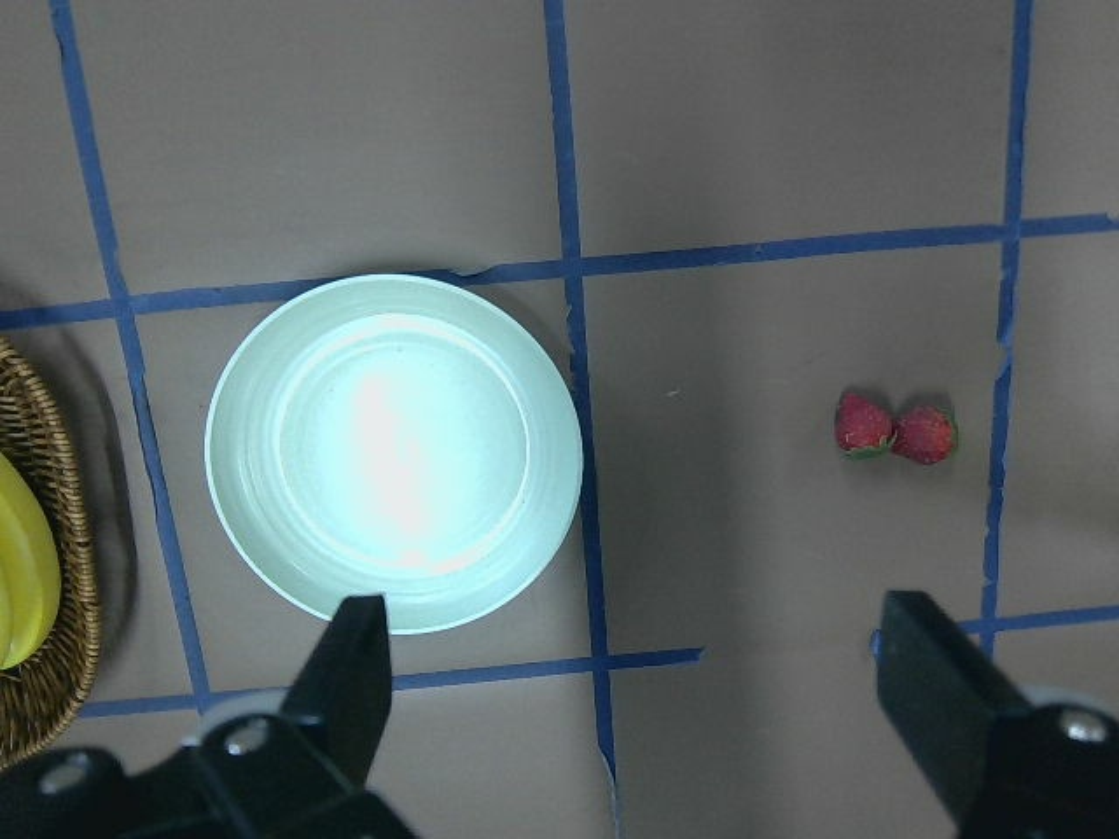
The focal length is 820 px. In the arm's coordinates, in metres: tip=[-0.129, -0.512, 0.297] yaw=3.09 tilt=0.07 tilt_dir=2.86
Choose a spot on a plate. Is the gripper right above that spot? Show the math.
Plate: at (394, 446)
Where the gripper would land: (572, 369)
Offset right in the picture ≈ -0.098 m
Offset up in the picture ≈ -0.040 m
Picture right, in the arm's axes = (cos(yaw), sin(yaw)) = (cos(3.09), sin(3.09)) = (-0.999, 0.052)
Picture up, in the arm's axes = (-sin(yaw), cos(yaw)) = (-0.052, -0.999)
Move = offset right × picture right + offset up × picture up = -0.098 × (-0.999, 0.052) + (-0.040) × (-0.052, -0.999) = (0.100, 0.035) m
Goal = tip + move = (-0.129, -0.512) + (0.100, 0.035) = (-0.029, -0.477) m
Distance to move = √(0.100² + 0.035²) = 0.106 m
Lined up (within 0.02 m)? 0.106 ≥ 0.02, so no
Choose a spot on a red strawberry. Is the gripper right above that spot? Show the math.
Red strawberry: at (864, 427)
Where the gripper would land: (572, 369)
Offset right in the picture ≈ 0.156 m
Offset up in the picture ≈ -0.031 m
Picture right, in the arm's axes = (cos(yaw), sin(yaw)) = (cos(3.09), sin(3.09)) = (-0.999, 0.052)
Picture up, in the arm's axes = (-sin(yaw), cos(yaw)) = (-0.052, -0.999)
Move = offset right × picture right + offset up × picture up = 0.156 × (-0.999, 0.052) + (-0.031) × (-0.052, -0.999) = (-0.154, 0.039) m
Goal = tip + move = (-0.129, -0.512) + (-0.154, 0.039) = (-0.283, -0.473) m
Distance to move = √((-0.154)² + 0.039²) = 0.159 m
Lined up (within 0.02 m)? 0.159 ≥ 0.02, so no
